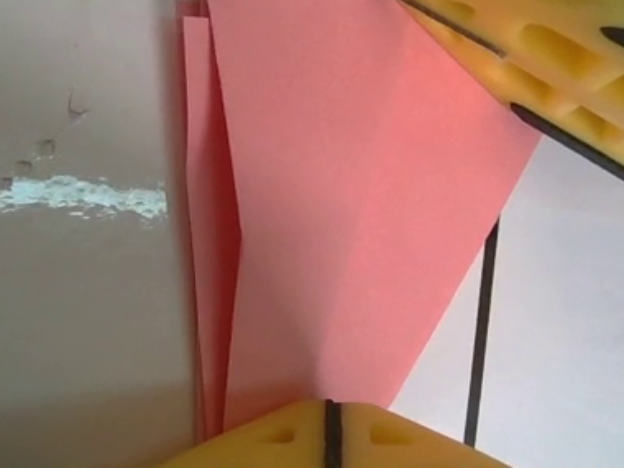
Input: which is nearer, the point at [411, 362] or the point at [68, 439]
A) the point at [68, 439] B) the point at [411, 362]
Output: A
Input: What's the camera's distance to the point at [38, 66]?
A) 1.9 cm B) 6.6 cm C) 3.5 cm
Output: B
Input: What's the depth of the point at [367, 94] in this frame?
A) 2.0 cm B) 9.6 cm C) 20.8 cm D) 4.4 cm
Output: B
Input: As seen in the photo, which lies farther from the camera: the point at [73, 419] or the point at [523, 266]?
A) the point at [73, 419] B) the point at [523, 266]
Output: B
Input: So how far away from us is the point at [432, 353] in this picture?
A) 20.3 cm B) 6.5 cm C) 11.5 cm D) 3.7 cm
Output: C
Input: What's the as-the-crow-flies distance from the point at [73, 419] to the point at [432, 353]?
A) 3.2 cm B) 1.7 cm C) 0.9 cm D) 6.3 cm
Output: D
